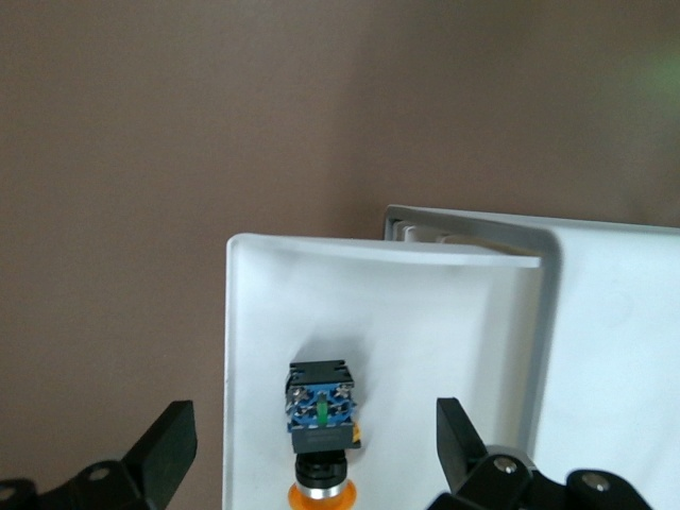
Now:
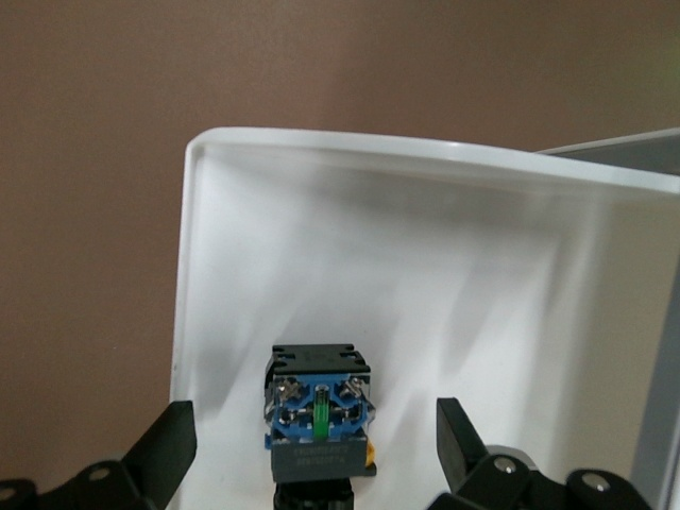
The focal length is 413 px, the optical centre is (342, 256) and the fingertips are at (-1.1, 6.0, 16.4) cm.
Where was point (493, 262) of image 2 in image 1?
[441, 300]
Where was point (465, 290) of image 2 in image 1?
[423, 318]
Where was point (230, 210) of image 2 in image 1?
[258, 278]
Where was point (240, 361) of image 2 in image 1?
[269, 375]
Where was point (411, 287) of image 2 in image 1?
[384, 320]
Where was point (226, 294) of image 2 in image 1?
[259, 331]
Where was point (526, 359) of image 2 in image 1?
[471, 362]
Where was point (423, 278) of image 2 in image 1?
[392, 313]
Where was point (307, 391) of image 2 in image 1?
[312, 395]
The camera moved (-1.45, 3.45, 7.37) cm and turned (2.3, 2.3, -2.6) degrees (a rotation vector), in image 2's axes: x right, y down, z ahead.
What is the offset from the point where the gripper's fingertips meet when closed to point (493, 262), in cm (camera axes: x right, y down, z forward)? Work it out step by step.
In image 1: (441, 300)
Lens distortion: small
Without the rotation = (441, 300) rotated by (-2.3, -2.3, 2.6) degrees = (422, 320)
Parallax in x = 422 - 493 = -71 px
Pixels from centre = 422 - 342 = 80 px
Depth = (focal length × move right - pixels from centre × move ahead) / parallax = (413 × (-1.45) - 80 × 7.37) / (-71) = (-598.85 - 589.6) / (-71) = -1188.45 / (-71) = 16.7 cm
Right of the camera = (x - centre x) × depth / focal length = (493 - 342) × 16.7 / 413 = 6.1 cm
Down from the camera = (y - centre y) × depth / focal length = (262 - 256) × 16.7 / 413 = 0.2 cm
Offset = (right, down, depth) - fingertips = (6.1, 0.2, 16.7) - (-1.1, 6.0, 16.4) = (7.2, -5.8, 0.3) cm
Between the fingers? no
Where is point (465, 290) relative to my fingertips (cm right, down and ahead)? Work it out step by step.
In image 1: (423, 318)
Lens distortion: small
Without the rotation = (423, 318) rotated by (-2.3, -2.3, 2.6) degrees = (403, 338)
Parallax in x = 403 - 465 = -62 px
Pixels from centre = 403 - 342 = 61 px
Depth = (focal length × move right - pixels from centre × move ahead) / parallax = (413 × (-1.45) - 61 × 7.37) / (-62) = (-598.85 - 449.57) / (-62) = -1048.42 / (-62) = 16.9 cm
Right of the camera = (x - centre x) × depth / focal length = (465 - 342) × 16.9 / 413 = 5.0 cm
Down from the camera = (y - centre y) × depth / focal length = (290 - 256) × 16.9 / 413 = 1.4 cm
Offset = (right, down, depth) - fingertips = (5.0, 1.4, 16.9) - (-1.1, 6.0, 16.4) = (6.1, -4.6, 0.5) cm
Between the fingers? no
